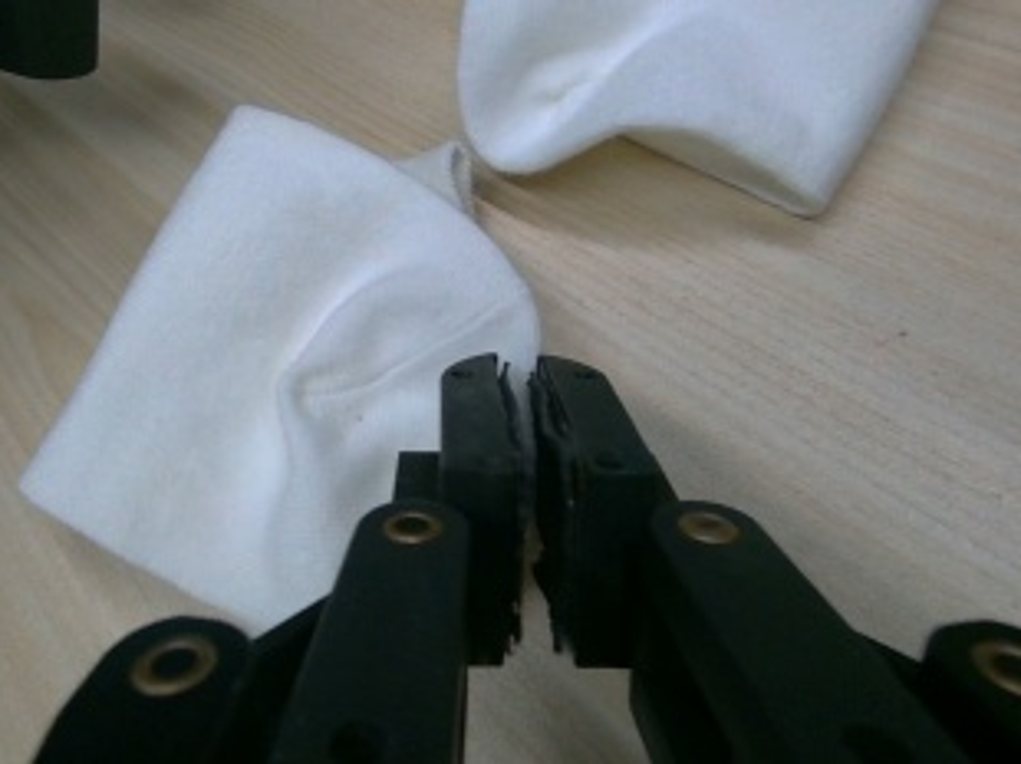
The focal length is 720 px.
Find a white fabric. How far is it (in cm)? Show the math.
Pixel: (739, 67)
Endpoints: (462, 93), (890, 93)
Size in pixels = 890 - 462 = 428 px
True size ~ 7.3 cm
Depth = focal length * true size / size in pixels = 720 * 7.3 / 428 = 12.3 cm
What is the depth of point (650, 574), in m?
0.067
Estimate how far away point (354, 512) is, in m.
0.096
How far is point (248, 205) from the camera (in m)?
0.117
